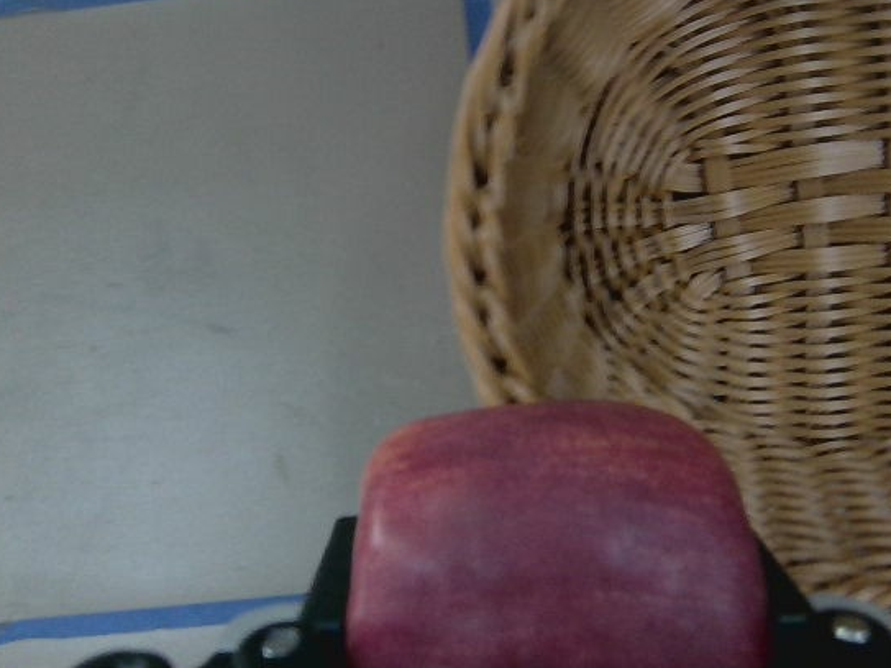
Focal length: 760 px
- wrist view, how much up or down to line the jaws with the red apple near column 555, row 535, in cm?
- Up: 2.3 cm
